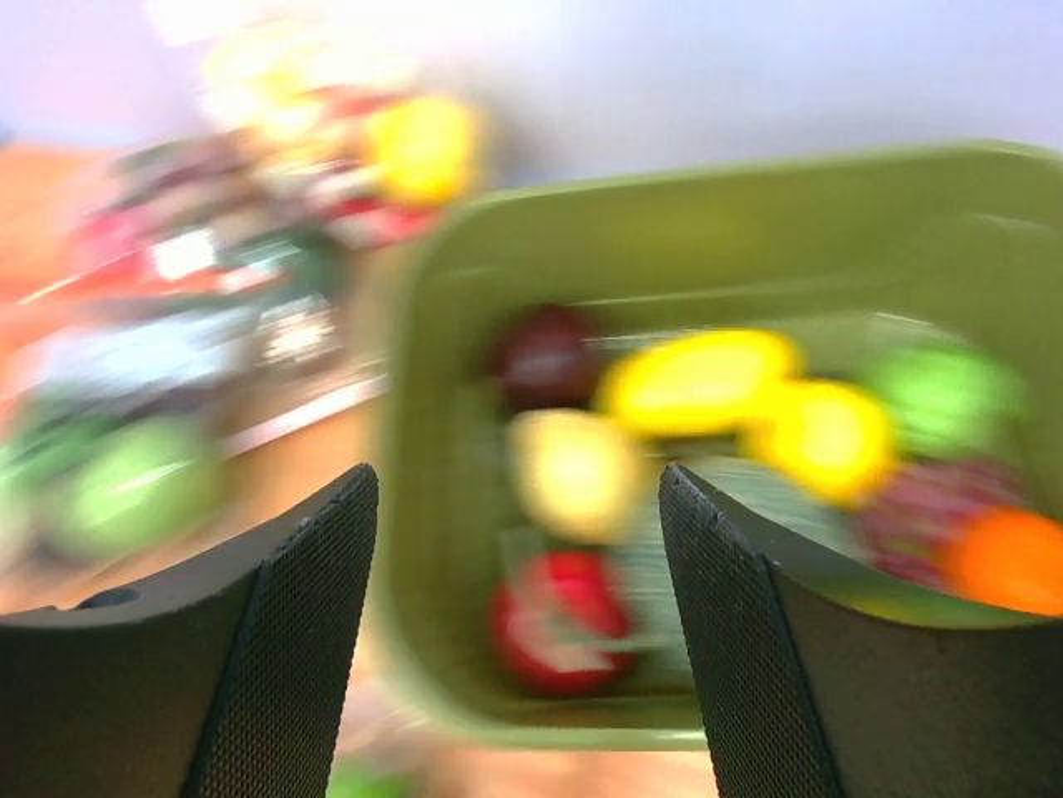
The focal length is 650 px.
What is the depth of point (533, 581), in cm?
35.0
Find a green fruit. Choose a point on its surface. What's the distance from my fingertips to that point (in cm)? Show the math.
Where the fingertips would meet: pixel (519, 484), depth: about 14.9 cm
Green fruit: pixel (153, 486), depth: about 40.4 cm
Ahead = object depth - fingertip depth = 40.4 - 14.9 = 25.5 cm
Right of the fingertips: about -23.4 cm
Down from the fingertips: about 3.7 cm
Total distance = sqrt(ahead^2 + right^2 + down^2) = sqrt(25.5^2 + (-23.4)^2 + 3.7^2) = 34.8 cm
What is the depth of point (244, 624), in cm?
7.9
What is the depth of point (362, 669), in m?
0.43
